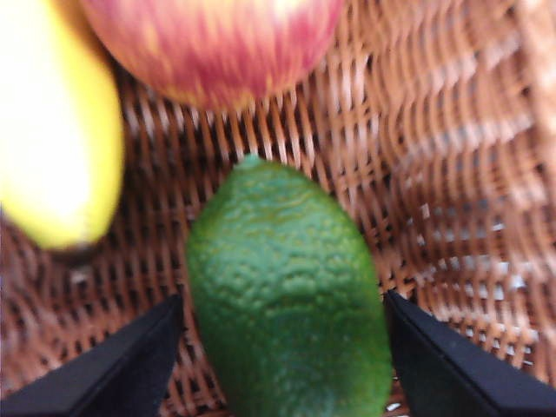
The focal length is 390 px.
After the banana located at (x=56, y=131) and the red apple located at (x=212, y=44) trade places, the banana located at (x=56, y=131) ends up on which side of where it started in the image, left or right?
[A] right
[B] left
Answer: A
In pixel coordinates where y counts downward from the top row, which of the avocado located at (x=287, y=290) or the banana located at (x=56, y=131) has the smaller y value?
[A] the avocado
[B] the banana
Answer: B
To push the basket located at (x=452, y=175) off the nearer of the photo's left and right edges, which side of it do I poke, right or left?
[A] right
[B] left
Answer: B
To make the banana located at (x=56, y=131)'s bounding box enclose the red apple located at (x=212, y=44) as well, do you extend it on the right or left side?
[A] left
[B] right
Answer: B
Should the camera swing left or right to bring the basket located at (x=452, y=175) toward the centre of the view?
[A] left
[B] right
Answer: B
